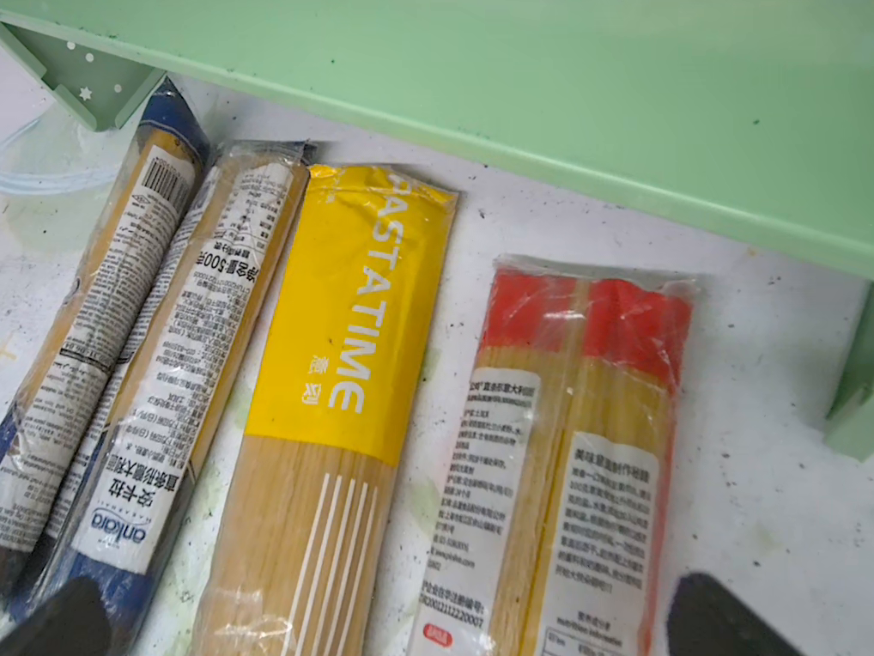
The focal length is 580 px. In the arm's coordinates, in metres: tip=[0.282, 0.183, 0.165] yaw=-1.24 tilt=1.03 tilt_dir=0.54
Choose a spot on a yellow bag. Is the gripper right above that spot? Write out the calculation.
Yellow bag: at (348, 373)
Spot straight below the gripper: (505, 623)
Error right in the picture: about -0.060 m
Error up in the picture: about 0.094 m
Picture right, in the arm's axes = (cos(yaw), sin(yaw)) = (cos(-1.24), sin(-1.24)) = (0.325, -0.946)
Picture up, in the arm's axes = (-sin(yaw), cos(yaw)) = (0.946, 0.325)
Move = error right * picture right + error up * picture up = -0.060 * (0.325, -0.946) + 0.094 * (0.946, 0.325) = (0.069, 0.087) m
Target = tip + move = (0.282, 0.183) + (0.069, 0.087) = (0.351, 0.270) m
Distance to move = sqrt(0.069^2 + 0.087^2) = 0.111 m
Lined up (within 0.02 m)? 0.111 >= 0.02, so no
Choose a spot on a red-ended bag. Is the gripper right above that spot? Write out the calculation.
Red-ended bag: at (570, 446)
Spot straight below the gripper: (505, 623)
Error right in the picture: about 0.031 m
Error up in the picture: about 0.054 m
Picture right, in the arm's axes = (cos(yaw), sin(yaw)) = (cos(-1.24), sin(-1.24)) = (0.325, -0.946)
Picture up, in the arm's axes = (-sin(yaw), cos(yaw)) = (0.946, 0.325)
Move = error right * picture right + error up * picture up = 0.031 * (0.325, -0.946) + 0.054 * (0.946, 0.325) = (0.061, -0.012) m
Target = tip + move = (0.282, 0.183) + (0.061, -0.012) = (0.343, 0.171) m
Distance to move = sqrt(0.061^2 + (-0.012)^2) = 0.062 m
Lined up (within 0.02 m)? 0.062 >= 0.02, so no
